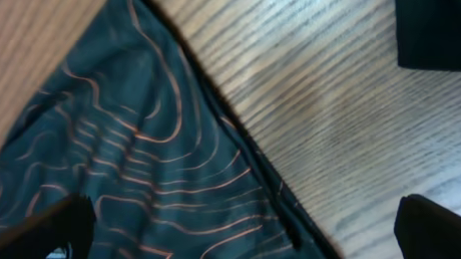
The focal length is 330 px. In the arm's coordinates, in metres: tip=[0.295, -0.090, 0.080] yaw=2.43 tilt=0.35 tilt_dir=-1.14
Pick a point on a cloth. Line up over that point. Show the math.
Cloth: at (128, 137)
Spot straight below the gripper: (296, 111)
Offset right in the picture ≈ -0.108 m
Offset up in the picture ≈ -0.028 m
Picture right, in the arm's axes = (cos(yaw), sin(yaw)) = (cos(2.43), sin(2.43)) = (-0.757, 0.653)
Picture up, in the arm's axes = (-sin(yaw), cos(yaw)) = (-0.653, -0.757)
Move = offset right * picture right + offset up * picture up = -0.108 * (-0.757, 0.653) + (-0.028) * (-0.653, -0.757) = (0.100, -0.049) m
Target = tip + move = (0.295, -0.090) + (0.100, -0.049) = (0.395, -0.139) m
Length of the move = sqrt(0.100^2 + (-0.049)^2) = 0.111 m
Lined up before the move (within 0.02 m)? 0.111 >= 0.02, so no
